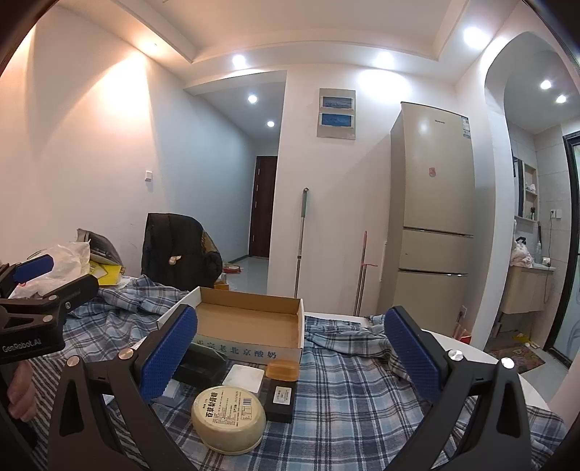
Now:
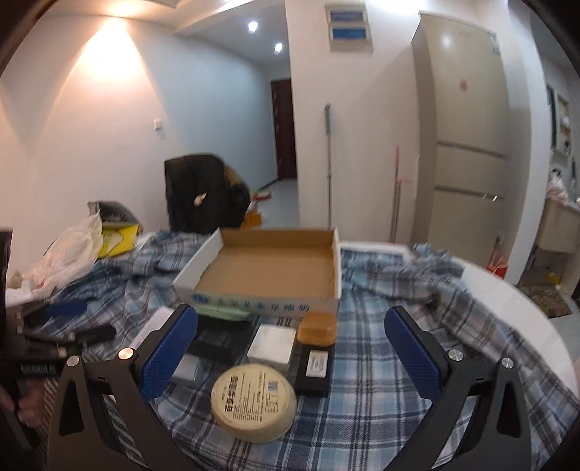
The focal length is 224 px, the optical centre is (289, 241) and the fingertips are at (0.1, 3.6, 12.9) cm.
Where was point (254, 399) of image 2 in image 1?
[231, 410]
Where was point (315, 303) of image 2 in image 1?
[281, 351]
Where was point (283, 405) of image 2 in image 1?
[256, 415]
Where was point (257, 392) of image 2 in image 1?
[233, 405]
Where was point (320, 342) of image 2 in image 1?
[286, 378]
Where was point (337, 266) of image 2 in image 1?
[301, 326]
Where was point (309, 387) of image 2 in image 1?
[276, 411]
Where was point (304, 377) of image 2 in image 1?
[271, 403]
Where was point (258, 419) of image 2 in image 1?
[235, 424]
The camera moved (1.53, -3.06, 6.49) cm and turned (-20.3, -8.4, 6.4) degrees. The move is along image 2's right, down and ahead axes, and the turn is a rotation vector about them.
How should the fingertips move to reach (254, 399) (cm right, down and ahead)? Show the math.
In image 1: (231, 410)
Lens distortion: too large to triangulate
Depth ~ 14.2 cm
Right of the camera ~ -2.7 cm
Down from the camera ~ 12.4 cm
Offset = (right, down, depth) - fingertips = (-2.7, 12.4, 14.2) - (0.1, 3.6, 12.9) = (-2.8, 8.8, 1.3) cm
Between the fingers? no
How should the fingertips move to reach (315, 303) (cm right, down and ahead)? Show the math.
In image 1: (281, 351)
Lens distortion: too large to triangulate
Depth ~ 26.2 cm
Right of the camera ~ 3.2 cm
Down from the camera ~ 7.4 cm
Offset = (right, down, depth) - fingertips = (3.2, 7.4, 26.2) - (0.1, 3.6, 12.9) = (3.1, 3.8, 13.3) cm
Between the fingers? no
